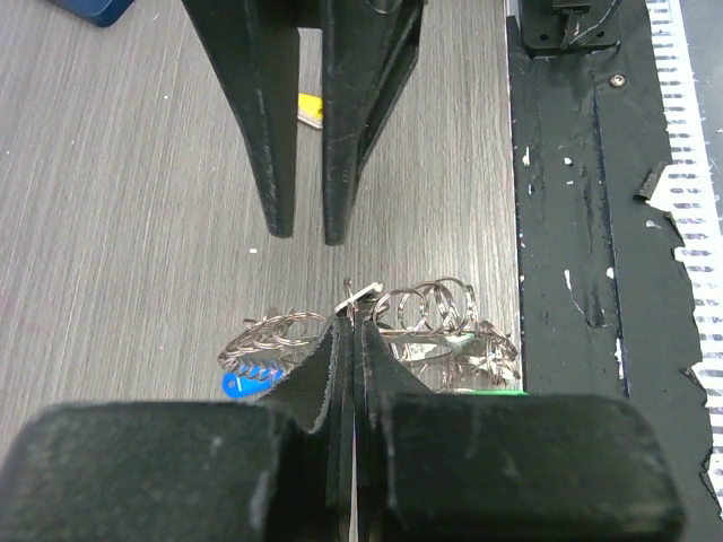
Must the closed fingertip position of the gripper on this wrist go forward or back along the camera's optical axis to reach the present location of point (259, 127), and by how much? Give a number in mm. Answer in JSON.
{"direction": "back", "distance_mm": 22}

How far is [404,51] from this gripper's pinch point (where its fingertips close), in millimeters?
99

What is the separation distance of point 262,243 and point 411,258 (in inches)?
4.38

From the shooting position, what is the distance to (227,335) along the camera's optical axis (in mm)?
314

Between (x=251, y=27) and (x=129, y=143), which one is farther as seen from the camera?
(x=129, y=143)

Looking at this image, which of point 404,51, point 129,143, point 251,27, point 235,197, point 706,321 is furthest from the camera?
point 129,143

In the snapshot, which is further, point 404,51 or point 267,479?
point 404,51

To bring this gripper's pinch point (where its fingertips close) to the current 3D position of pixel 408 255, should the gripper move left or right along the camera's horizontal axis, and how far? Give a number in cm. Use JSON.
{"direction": "right", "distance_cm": 3.5}

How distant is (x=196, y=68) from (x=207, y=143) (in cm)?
8.1

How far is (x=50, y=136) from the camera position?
391 mm

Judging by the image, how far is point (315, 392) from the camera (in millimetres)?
84

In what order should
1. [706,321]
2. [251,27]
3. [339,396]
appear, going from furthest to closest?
1. [706,321]
2. [251,27]
3. [339,396]

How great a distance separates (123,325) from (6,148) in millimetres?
218

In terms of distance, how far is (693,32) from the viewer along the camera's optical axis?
1.081 ft

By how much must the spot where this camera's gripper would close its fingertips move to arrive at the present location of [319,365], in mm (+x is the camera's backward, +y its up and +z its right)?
(50, -2, -6)

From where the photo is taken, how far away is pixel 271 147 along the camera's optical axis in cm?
13.2

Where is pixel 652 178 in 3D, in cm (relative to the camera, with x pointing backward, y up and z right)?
(-29.7, 6.4, 19.6)

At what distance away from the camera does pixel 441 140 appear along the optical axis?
1.096 ft

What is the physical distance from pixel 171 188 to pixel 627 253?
340 mm

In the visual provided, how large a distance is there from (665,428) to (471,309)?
130mm

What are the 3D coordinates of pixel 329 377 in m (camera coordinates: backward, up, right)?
(-0.092, -0.022, -0.007)

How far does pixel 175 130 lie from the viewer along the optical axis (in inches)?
14.67

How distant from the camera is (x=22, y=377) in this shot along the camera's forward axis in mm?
328

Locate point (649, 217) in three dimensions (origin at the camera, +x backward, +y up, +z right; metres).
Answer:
(-0.294, 0.038, 0.191)

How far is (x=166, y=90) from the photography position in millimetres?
387

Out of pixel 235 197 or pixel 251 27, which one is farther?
pixel 235 197

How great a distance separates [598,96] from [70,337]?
1.419 feet
